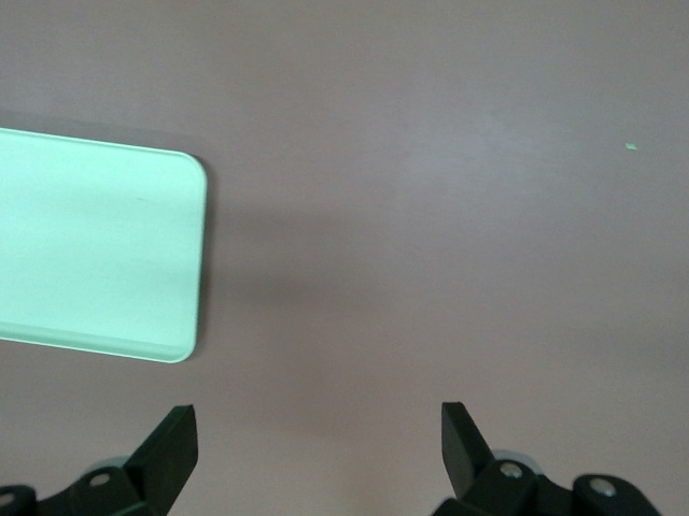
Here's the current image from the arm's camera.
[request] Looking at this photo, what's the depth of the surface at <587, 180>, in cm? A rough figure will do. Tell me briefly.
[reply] The estimated depth of the surface at <587, 180> from the camera is 47 cm.
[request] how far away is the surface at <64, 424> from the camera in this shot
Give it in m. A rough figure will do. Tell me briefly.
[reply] From the viewpoint of this photo, the surface at <64, 424> is 0.57 m away.
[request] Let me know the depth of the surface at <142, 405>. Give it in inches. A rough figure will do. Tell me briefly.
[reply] The surface at <142, 405> sits 22 in from the camera.
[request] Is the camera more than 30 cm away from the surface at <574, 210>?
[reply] Yes.
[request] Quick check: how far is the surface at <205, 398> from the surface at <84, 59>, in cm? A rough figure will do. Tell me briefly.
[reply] Going straight from the surface at <205, 398> to the surface at <84, 59> covers 44 cm.
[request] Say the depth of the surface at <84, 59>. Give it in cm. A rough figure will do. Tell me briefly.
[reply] Measured from the camera, the surface at <84, 59> is 47 cm away.
